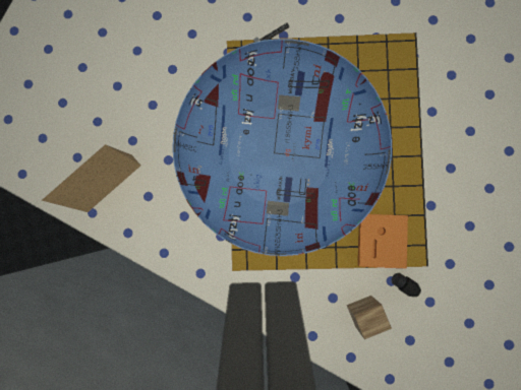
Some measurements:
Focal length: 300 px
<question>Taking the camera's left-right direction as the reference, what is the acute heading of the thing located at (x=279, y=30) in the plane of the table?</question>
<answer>31 degrees</answer>
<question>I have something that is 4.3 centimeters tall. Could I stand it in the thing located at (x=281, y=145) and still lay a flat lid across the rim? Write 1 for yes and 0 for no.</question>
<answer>1</answer>
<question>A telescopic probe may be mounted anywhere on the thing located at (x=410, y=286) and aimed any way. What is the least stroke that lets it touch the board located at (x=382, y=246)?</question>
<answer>0.5 centimeters</answer>
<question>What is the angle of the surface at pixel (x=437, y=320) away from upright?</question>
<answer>90 degrees</answer>
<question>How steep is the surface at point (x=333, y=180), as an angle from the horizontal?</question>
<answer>31 degrees</answer>
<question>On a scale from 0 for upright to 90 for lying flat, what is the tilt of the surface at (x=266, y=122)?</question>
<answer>90 degrees</answer>
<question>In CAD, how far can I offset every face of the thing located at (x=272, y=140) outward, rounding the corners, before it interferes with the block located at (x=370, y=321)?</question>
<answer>9.7 centimeters</answer>
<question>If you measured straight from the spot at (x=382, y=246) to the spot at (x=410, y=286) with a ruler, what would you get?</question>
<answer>5.9 centimeters</answer>
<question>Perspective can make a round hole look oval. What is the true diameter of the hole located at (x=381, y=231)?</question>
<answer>1.1 centimeters</answer>
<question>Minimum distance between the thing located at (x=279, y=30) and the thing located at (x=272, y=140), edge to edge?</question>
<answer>4.4 centimeters</answer>
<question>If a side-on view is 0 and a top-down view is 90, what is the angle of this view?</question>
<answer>87 degrees</answer>
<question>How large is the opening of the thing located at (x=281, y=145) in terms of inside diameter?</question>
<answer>24.9 centimeters</answer>
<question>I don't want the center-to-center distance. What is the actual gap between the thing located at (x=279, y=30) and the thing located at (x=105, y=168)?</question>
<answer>22.6 centimeters</answer>
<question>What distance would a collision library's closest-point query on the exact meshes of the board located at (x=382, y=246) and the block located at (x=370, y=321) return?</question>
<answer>3.8 centimeters</answer>
